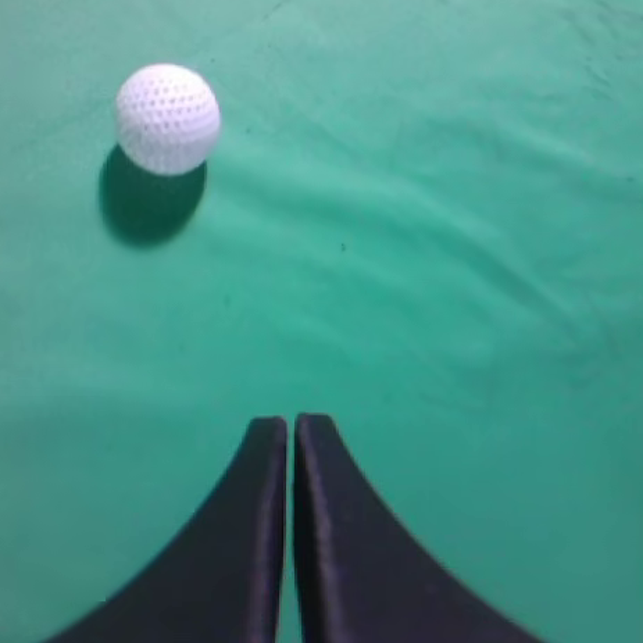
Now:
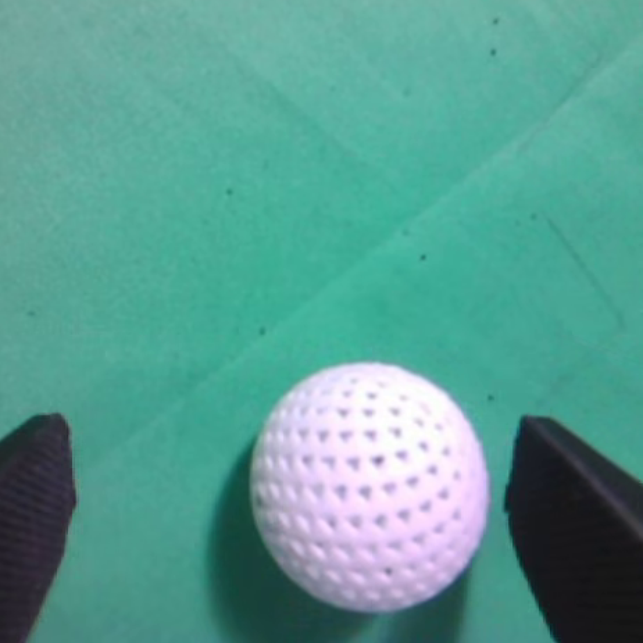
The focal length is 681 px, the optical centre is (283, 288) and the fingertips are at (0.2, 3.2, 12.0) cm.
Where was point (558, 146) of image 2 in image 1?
[286, 21]
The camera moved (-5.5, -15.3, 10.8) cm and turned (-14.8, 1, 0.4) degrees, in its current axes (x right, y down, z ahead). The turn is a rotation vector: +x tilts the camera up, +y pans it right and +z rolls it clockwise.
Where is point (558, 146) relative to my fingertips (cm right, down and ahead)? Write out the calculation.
Same point in image 1: (286, 21)
Lens distortion: small
Corrected for the turn = (286, 21) rotated by (14.8, -1, -0.4) degrees = (271, -211)
Shift in y = -211 − 146 = -357 px
Pixels from centre = -211 − 288 = -499 px
Depth = (focal length × move down − pixels from centre × move ahead) / shift = (681 × (-15.3) − (-499) × 10.8) / (-357) = (-10419.3 − (-5389.2)) / (-357) = -5030.1 / (-357) = 14.1 cm
Right of the camera = (x − centre x) × depth / focal length = (558 − 283) × 14.1 / 681 = 5.7 cm
Down from the camera = (y − centre y) × depth / focal length = (146 − 288) × 14.1 / 681 = -2.9 cm
Offset = (right, down, depth) − fingertips = (5.7, -2.9, 14.1) − (0.2, 3.2, 12.0) = (5.5, -6.1, 2.1) cm
Between the fingers? no
